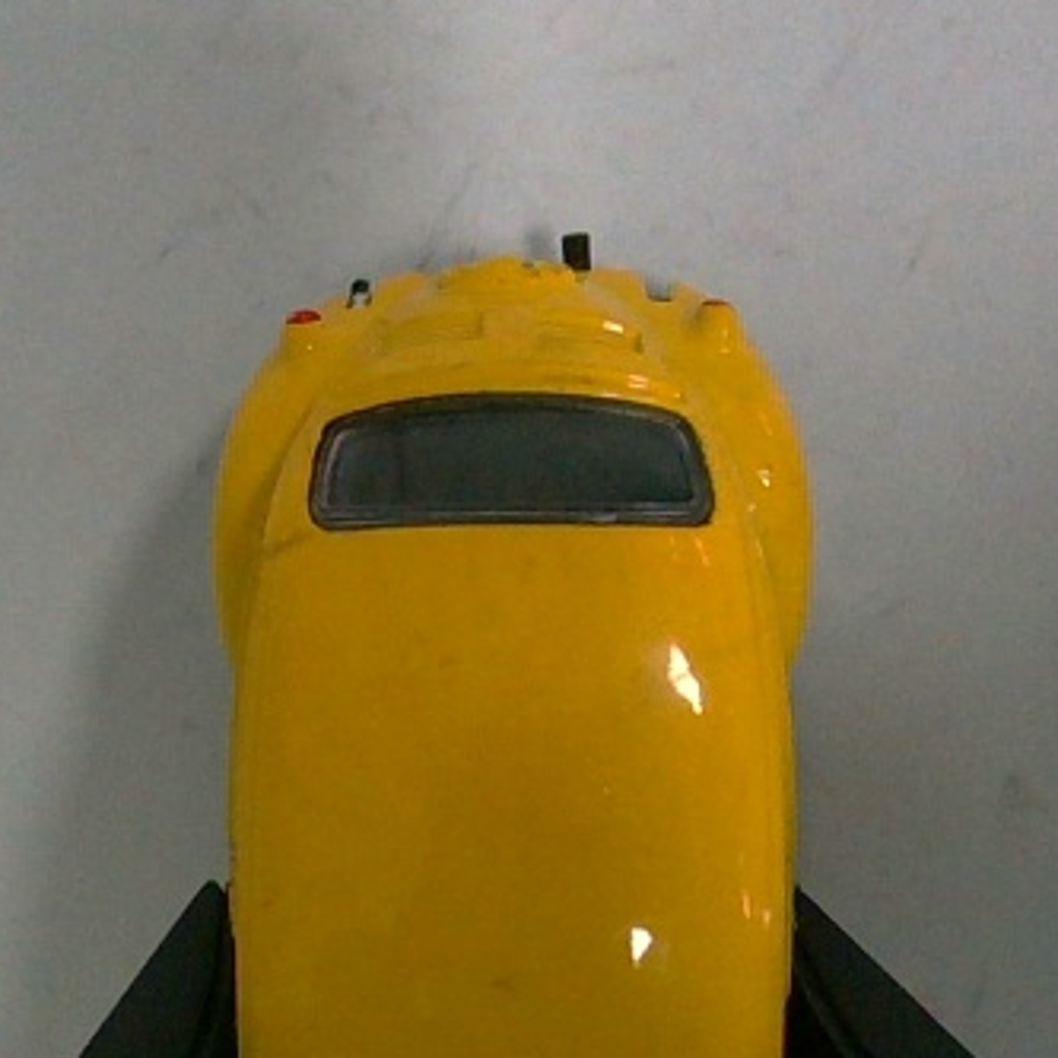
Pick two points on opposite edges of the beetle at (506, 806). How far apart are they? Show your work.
Actual span ≈ 3.5 cm
Opposite edges: (231, 807), (793, 805)
Apparent span = sqrt((793 - 231)^2 + (807 - 805)^2) = 562 px
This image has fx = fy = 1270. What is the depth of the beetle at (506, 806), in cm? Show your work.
Distance from the camera = focal length * actual span / apparent span = 1270 * 3.5 / 562 = 7.9 cm
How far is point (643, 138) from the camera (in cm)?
11.7
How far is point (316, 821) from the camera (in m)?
0.077
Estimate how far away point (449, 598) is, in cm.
7.8
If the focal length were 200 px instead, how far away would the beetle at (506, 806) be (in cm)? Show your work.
Distance from the camera = focal length * actual span / apparent span = 200 * 3.5 / 562 = 1.2 cm
